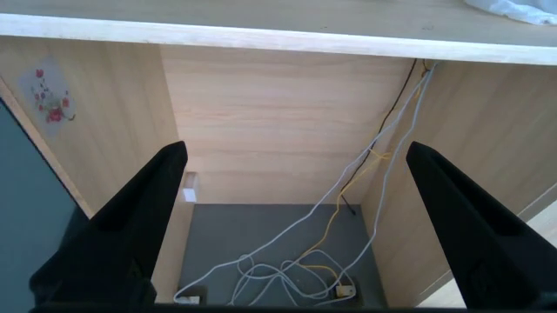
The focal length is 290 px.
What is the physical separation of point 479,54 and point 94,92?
0.494 metres

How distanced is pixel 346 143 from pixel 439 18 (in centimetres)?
76.1

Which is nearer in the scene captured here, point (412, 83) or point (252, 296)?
point (412, 83)

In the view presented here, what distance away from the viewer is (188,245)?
1148mm

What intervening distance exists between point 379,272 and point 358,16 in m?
1.060

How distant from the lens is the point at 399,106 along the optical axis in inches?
36.51

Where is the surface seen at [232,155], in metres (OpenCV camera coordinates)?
(-0.177, -0.036, 1.051)

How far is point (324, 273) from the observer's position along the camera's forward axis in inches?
43.74

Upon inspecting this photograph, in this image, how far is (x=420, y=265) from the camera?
2.899 ft

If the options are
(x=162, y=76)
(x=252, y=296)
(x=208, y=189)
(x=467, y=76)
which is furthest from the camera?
(x=208, y=189)

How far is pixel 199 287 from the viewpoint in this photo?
105.8 cm

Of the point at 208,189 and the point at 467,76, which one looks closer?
the point at 467,76

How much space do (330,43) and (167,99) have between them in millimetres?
712

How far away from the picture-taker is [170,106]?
0.867m

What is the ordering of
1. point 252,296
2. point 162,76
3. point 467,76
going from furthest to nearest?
point 252,296 → point 162,76 → point 467,76

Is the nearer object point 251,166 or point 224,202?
point 251,166

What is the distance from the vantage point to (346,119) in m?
0.971

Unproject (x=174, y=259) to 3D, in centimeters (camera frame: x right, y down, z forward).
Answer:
(-36.4, 31.8, 98.8)

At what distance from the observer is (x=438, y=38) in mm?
243

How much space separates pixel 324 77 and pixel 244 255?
2.354 ft

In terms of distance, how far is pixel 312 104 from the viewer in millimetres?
920

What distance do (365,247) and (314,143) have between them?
481 mm

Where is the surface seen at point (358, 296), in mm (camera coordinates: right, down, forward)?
(276, 479, 1072)
